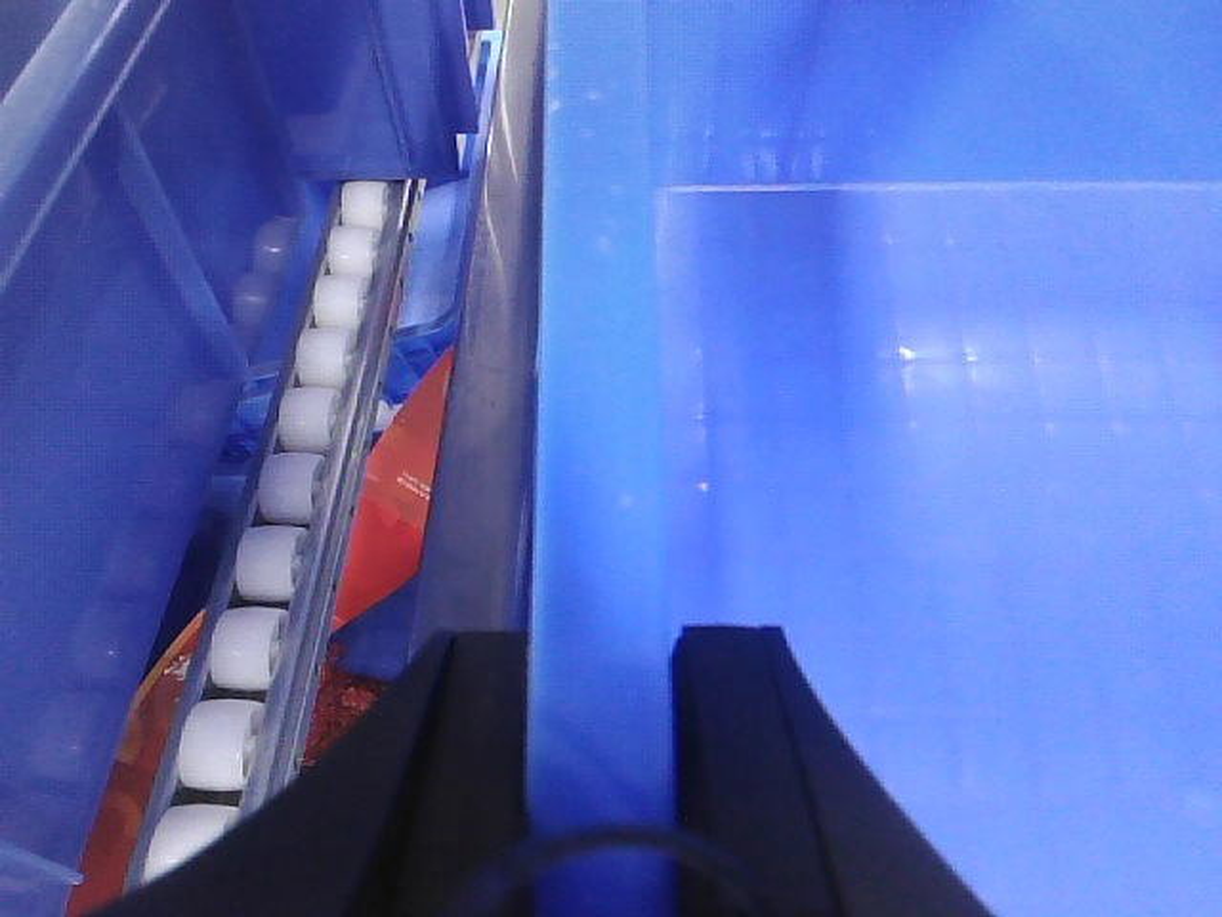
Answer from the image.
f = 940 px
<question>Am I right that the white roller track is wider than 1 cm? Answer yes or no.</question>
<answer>Yes</answer>
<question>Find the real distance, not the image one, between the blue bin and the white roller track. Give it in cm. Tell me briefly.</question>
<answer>Roughly 24.4 cm in a straight line.</answer>
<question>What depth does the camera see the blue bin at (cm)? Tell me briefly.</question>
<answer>Around 28.4 cm.</answer>
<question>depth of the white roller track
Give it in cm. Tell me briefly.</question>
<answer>Roughly 40.6 cm from the viewpoint.</answer>
